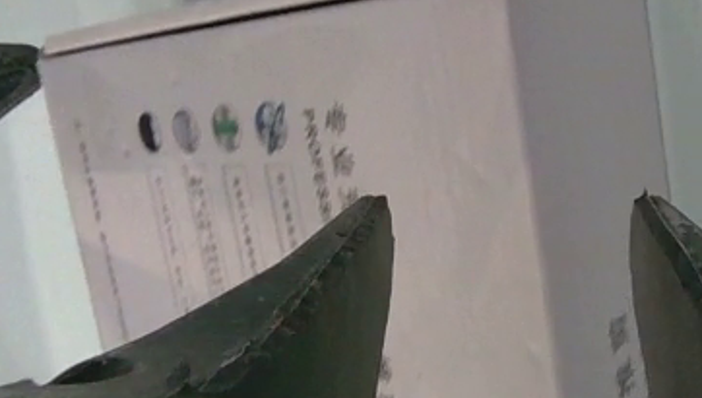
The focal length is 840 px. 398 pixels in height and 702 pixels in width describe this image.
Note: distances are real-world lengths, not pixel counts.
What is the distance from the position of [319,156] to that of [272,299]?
0.124 m

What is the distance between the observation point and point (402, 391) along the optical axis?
22.2 centimetres

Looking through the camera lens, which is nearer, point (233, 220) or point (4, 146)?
point (233, 220)

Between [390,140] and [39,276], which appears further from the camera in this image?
[39,276]

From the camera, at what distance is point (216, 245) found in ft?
0.877

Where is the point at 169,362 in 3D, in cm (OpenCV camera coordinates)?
(-1.6, 1.4, 8.1)

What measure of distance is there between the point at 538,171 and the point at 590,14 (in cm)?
4.4

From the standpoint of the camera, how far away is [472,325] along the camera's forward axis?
0.198 meters

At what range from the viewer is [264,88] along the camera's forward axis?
9.11 inches

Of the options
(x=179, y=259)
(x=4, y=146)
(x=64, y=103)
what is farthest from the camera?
(x=4, y=146)

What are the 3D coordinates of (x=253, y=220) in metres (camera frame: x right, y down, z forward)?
(-0.027, 0.006, 0.250)

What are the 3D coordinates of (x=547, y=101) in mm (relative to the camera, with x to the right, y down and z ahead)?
(44, -21, 180)

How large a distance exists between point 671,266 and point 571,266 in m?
0.081

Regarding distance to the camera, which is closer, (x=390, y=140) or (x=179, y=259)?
(x=390, y=140)

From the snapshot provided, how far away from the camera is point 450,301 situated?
0.201 m

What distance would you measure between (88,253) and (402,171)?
169mm

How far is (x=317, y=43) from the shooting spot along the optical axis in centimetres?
21.2

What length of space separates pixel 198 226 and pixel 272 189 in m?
0.041

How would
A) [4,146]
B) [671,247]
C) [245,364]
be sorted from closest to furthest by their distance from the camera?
[245,364]
[671,247]
[4,146]

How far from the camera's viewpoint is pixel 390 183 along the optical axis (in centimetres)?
20.5

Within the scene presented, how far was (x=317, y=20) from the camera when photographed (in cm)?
21.2

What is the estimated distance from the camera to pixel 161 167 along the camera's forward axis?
0.278 meters

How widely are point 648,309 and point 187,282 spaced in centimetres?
18.8
